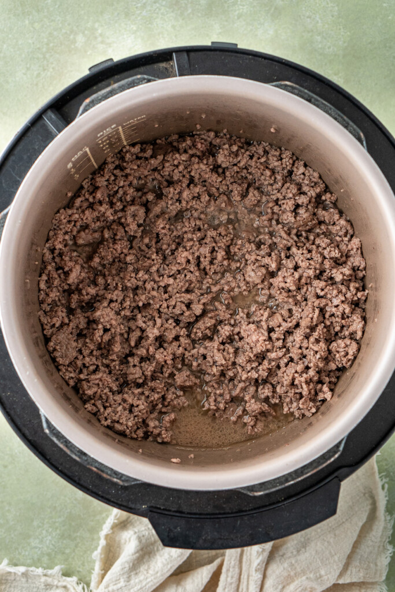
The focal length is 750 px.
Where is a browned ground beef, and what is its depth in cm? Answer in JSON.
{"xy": [202, 286], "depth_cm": 53.1}
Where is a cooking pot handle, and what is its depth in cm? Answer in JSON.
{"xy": [247, 523], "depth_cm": 45.9}
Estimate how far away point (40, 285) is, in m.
0.488
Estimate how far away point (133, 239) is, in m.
0.527
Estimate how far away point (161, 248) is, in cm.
52.7
